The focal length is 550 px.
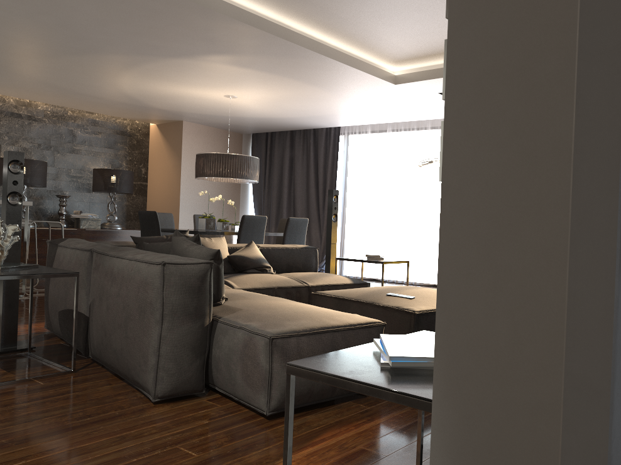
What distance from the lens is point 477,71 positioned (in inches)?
28.5

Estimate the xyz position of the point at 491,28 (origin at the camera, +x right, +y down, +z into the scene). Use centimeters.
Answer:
(24, -27, 71)

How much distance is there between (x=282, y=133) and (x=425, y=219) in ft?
10.5

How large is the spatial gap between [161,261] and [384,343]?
1617 mm

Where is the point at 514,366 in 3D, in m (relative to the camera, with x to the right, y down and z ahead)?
(0.25, 0.17, 0.67)

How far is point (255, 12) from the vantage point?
15.7 ft

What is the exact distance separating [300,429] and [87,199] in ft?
25.5

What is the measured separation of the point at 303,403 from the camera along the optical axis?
102 inches

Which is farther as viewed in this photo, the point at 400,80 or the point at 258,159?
the point at 258,159

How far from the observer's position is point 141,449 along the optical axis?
2.18m

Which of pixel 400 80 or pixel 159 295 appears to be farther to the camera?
pixel 400 80

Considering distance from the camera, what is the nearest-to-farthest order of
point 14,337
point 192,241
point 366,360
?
point 366,360 → point 192,241 → point 14,337

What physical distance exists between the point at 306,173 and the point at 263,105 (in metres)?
2.29

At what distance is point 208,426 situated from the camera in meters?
2.42

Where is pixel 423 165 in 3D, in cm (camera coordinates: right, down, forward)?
(140, -82, 672)

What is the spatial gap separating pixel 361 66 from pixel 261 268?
94.8 inches

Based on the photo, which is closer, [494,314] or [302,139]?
[494,314]

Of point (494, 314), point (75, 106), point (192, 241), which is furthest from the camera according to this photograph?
point (75, 106)

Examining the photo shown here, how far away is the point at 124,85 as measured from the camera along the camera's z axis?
7024mm

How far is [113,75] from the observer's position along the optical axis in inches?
259

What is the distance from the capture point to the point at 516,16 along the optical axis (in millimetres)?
675

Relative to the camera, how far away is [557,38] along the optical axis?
0.63 m

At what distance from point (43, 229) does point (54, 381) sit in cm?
557
